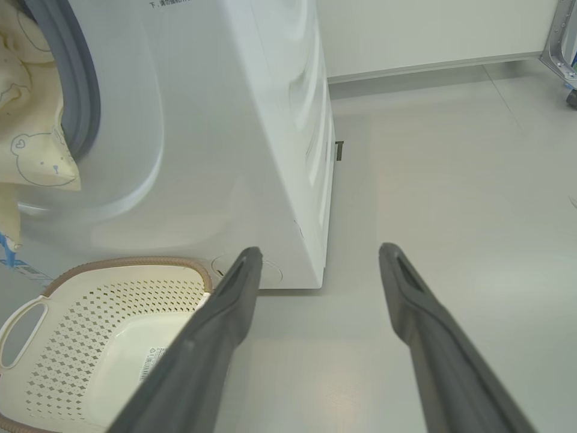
Is the surface at column 554, row 291 set back farther from the camera than the surface at column 323, row 70? Answer yes or no.
Answer: No
When you look at this photo, can you tell me which of the two, the surface at column 236, row 148 or the surface at column 44, row 223, is positioned farther away from the camera that took it? Use a full sentence.
Answer: From the camera's viewpoint, the farther of the surface at column 236, row 148 and the surface at column 44, row 223 is the surface at column 44, row 223.
distance camera the surface at column 109, row 15
Use a full sentence.
Answer: The distance from the camera to the surface at column 109, row 15 comes out to 0.226 m.
